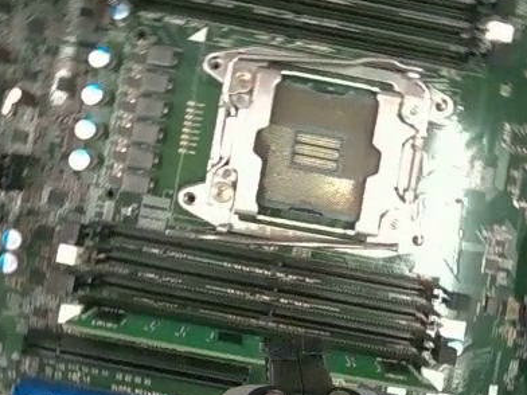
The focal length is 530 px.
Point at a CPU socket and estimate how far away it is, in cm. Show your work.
Pixel: (316, 157)
Opposite edges: (215, 128), (421, 168)
Size in pixels = √((421 - 215)² + (168 - 128)²) = 210 px
Real size ≈ 8.4 cm
Distance = focal length · real size / size in pixels = 530 · 8.4 / 210 = 21.2 cm
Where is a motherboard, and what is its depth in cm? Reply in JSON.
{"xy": [226, 135], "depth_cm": 21.2}
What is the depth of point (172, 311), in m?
0.21
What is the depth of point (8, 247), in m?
0.21
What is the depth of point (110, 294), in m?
0.21
